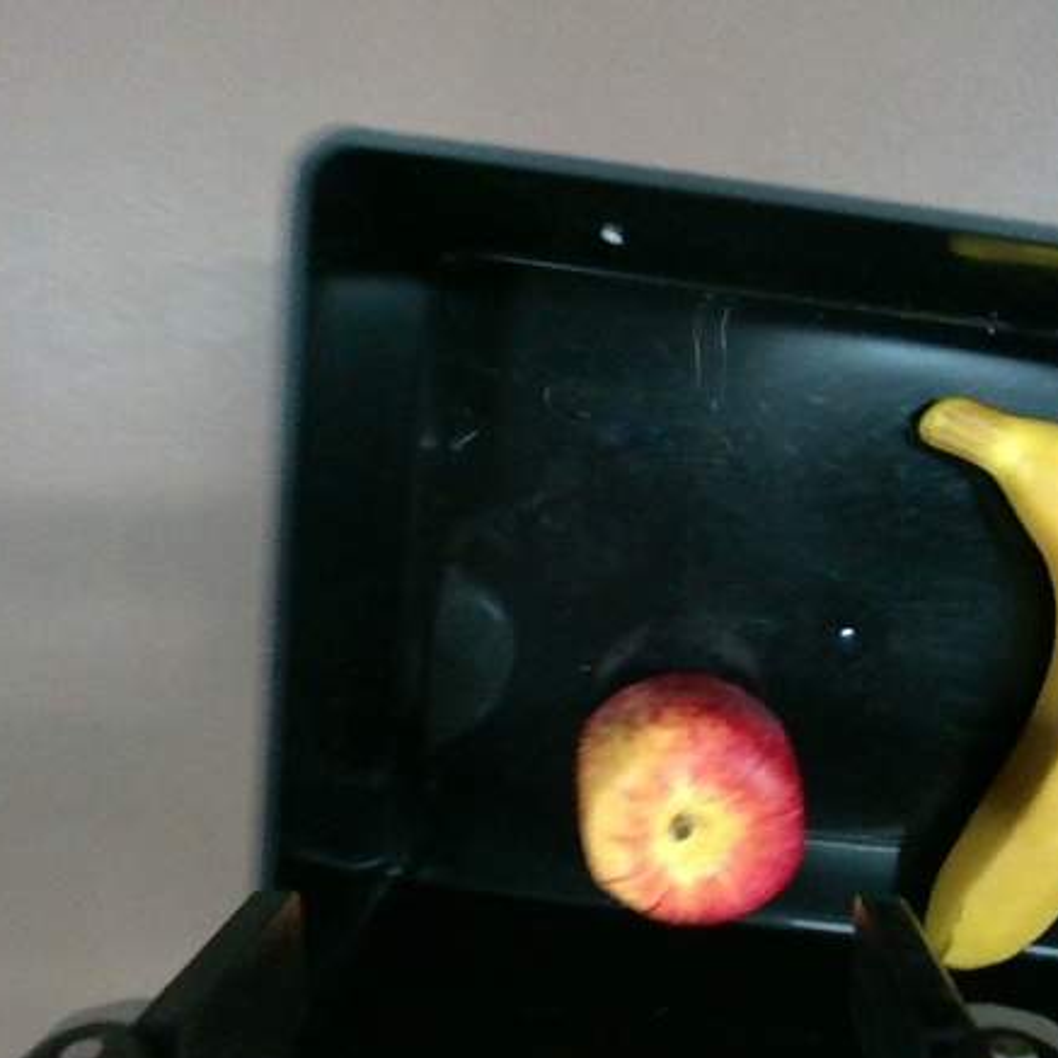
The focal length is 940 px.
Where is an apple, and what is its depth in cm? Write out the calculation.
Position in the image: (691, 800)
Edge pixels: (577, 800), (805, 800)
Size in the image = 805 - 577 = 228 px
Real size: about 6.5 cm
Distance from the camera = focal length * real size / size in the image = 940 * 6.5 / 228 = 26.8 cm
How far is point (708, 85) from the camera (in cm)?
28.9
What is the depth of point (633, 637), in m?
0.32
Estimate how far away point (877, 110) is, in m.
0.29
